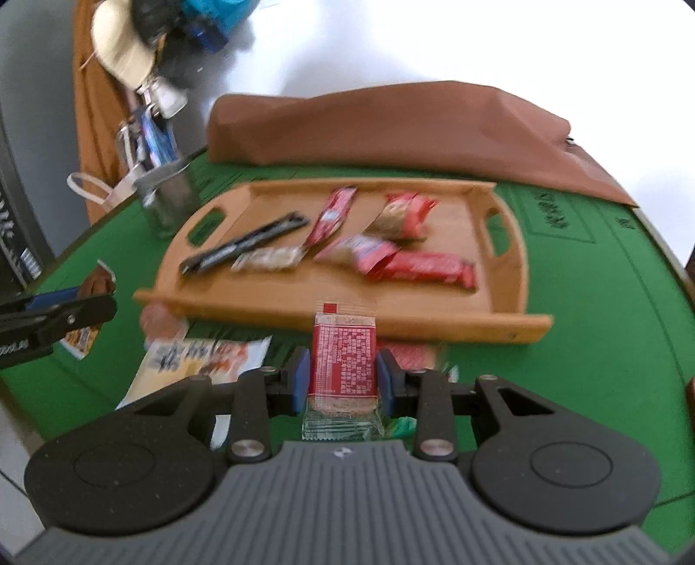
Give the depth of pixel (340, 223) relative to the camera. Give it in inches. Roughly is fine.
around 14 inches
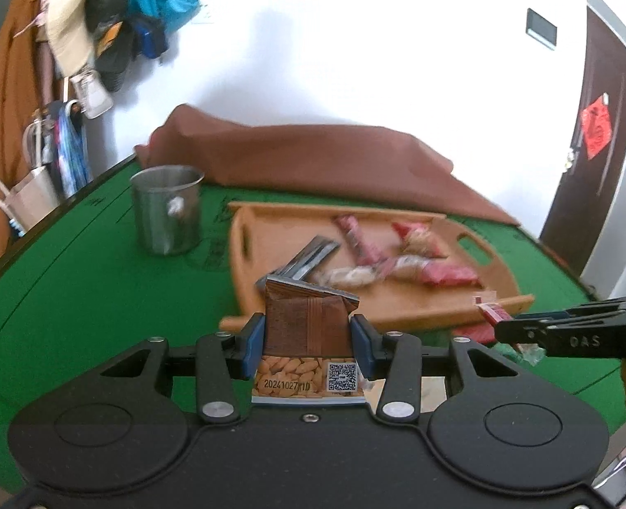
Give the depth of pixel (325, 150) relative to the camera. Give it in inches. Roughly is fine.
around 24 inches
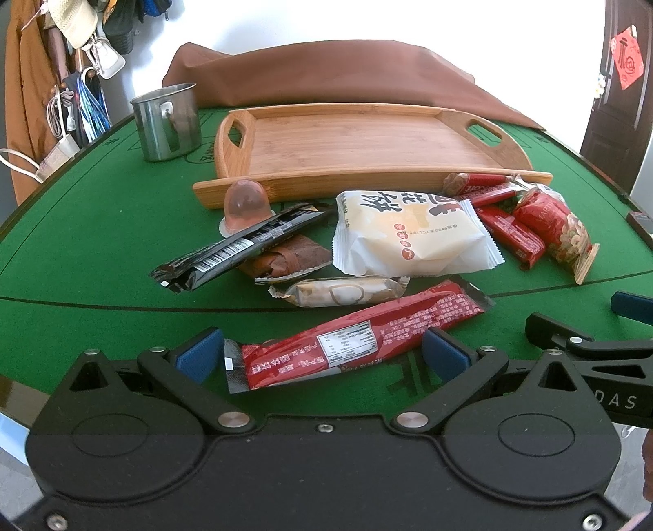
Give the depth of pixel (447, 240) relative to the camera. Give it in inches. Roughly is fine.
around 7 inches
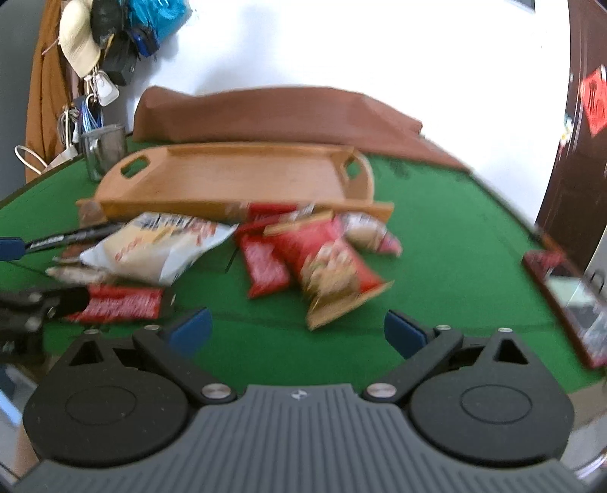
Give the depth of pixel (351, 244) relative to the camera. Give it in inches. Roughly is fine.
around 10 inches
